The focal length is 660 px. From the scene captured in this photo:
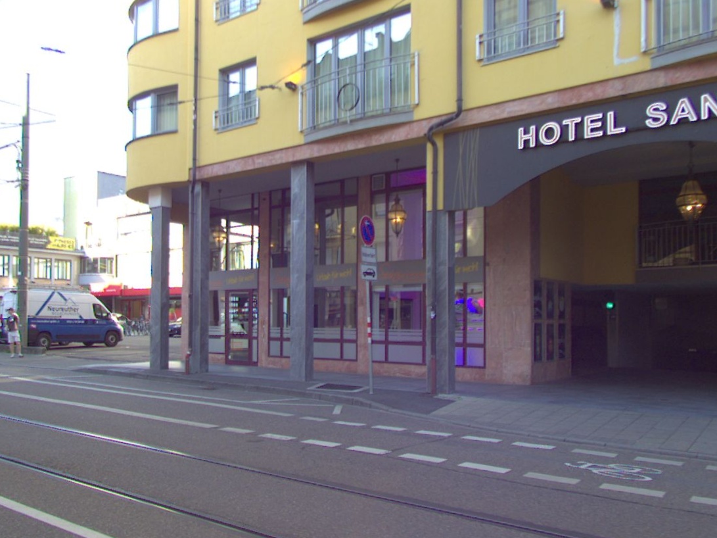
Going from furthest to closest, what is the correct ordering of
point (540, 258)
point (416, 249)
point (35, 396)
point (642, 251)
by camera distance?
point (642, 251) > point (416, 249) > point (540, 258) > point (35, 396)

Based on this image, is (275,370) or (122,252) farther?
(122,252)

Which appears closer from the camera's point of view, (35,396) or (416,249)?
(35,396)

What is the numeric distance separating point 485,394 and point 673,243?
7.58 m

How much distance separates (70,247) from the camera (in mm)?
51850

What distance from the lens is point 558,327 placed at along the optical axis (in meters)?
16.2

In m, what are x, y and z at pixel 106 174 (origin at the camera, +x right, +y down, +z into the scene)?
(-22.00, -8.03, 55.35)

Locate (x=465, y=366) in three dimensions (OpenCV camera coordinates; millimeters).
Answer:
(2434, 2183, 15455)

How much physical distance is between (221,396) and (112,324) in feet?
62.0

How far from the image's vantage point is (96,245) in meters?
53.5

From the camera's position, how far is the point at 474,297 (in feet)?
58.0

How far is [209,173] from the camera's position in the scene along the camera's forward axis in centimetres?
1653

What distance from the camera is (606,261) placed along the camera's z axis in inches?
709

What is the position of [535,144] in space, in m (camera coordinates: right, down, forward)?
(3.08, -2.12, 12.07)

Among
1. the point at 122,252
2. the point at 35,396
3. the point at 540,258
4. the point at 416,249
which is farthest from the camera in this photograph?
the point at 122,252

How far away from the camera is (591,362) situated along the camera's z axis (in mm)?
22812

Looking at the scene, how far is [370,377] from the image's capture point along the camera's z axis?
1603 cm

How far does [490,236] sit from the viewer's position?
15.4 metres

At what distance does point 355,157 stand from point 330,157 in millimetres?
701

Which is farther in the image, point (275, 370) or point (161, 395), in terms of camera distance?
point (275, 370)

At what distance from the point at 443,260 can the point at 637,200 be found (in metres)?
7.38

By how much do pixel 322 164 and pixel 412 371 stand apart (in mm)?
5380

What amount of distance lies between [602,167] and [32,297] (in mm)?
21993
